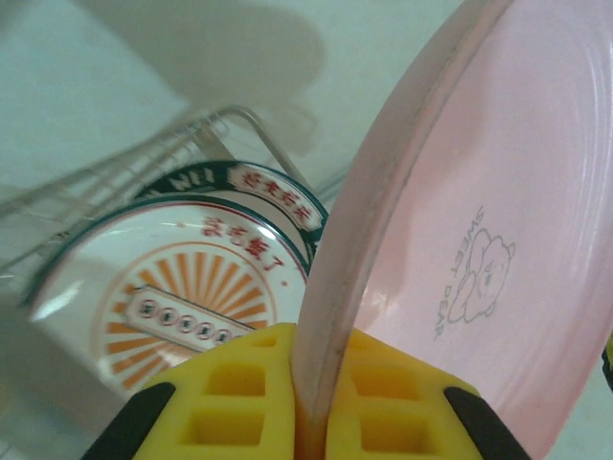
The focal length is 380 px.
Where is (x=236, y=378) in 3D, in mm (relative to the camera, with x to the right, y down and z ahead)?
(-13, 28, 71)

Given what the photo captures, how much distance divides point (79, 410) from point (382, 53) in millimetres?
562

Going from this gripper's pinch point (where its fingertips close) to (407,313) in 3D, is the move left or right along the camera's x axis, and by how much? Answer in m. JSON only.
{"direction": "right", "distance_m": 0.031}

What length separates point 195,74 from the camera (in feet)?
1.553

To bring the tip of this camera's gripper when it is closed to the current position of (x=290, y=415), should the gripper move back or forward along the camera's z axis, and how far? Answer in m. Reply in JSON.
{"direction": "back", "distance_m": 0.039}

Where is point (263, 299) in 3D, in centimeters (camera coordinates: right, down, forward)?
(-2.9, 4.9, 26.0)

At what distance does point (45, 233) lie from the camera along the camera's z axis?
604 mm

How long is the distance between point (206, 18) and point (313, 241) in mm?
293

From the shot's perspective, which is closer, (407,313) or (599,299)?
(407,313)

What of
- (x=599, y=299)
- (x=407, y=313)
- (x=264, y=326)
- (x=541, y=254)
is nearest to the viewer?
(x=407, y=313)

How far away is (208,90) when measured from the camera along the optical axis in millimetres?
504

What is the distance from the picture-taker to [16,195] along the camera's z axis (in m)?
0.550

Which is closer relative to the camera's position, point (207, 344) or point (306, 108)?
point (207, 344)

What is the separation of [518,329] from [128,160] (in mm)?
563

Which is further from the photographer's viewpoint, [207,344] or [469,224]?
[207,344]

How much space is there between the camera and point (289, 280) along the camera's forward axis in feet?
0.864

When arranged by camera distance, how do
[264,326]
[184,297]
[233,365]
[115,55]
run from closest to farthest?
[233,365] → [184,297] → [264,326] → [115,55]

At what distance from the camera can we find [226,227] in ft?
0.799

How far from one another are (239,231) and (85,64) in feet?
1.039

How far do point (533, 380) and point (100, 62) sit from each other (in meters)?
0.486

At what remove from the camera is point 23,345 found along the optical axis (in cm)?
18.8

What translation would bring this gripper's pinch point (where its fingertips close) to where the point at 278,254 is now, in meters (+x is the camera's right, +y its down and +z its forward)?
(-0.019, -0.012, 0.163)

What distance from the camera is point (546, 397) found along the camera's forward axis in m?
0.177

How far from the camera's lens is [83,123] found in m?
0.479

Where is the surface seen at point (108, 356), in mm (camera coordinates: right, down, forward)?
(-113, 74, 214)

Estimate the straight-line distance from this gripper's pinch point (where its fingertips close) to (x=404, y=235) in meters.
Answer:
0.041

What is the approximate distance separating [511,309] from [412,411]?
124mm
